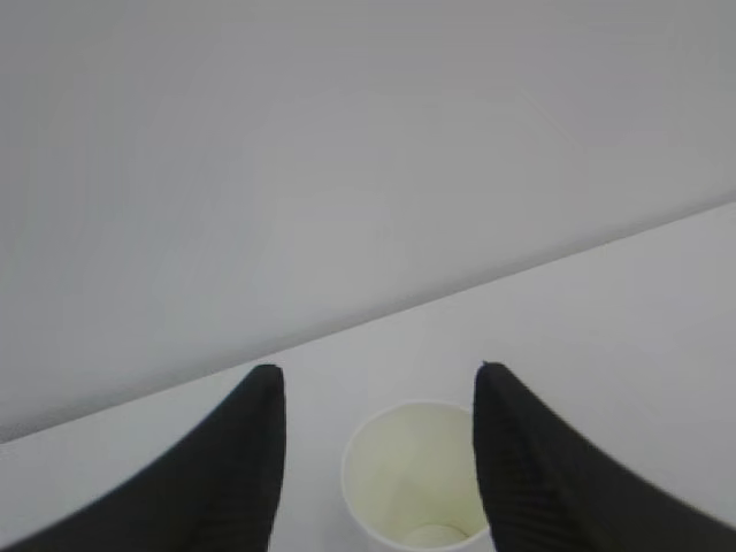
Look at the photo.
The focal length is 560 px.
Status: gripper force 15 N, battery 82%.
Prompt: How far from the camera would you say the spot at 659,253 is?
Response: 0.666 meters

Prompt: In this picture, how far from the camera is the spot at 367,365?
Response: 0.567 meters

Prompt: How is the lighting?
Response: Dim and soft

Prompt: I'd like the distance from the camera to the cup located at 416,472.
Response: 0.367 meters

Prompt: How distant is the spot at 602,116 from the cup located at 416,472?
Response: 0.400 meters

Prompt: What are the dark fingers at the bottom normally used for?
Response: They are used for gripping and picking up objects.

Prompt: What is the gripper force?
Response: 15 N

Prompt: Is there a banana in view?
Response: No, there is no banana in view.

